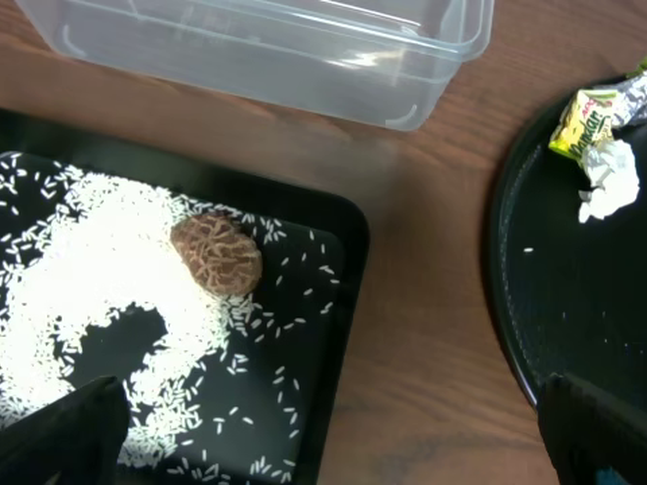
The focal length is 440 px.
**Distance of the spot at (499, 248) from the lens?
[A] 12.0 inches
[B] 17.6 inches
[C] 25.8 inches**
[A] 12.0 inches

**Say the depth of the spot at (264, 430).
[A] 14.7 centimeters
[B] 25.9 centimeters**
[B] 25.9 centimeters

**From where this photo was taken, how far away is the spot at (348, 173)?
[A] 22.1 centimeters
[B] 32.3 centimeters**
[B] 32.3 centimeters

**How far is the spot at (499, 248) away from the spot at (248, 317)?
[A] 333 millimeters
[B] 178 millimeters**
[B] 178 millimeters

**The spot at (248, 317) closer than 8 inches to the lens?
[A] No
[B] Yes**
[A] No

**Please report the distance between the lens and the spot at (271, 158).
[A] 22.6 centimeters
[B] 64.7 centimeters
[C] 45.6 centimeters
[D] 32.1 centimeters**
[D] 32.1 centimeters

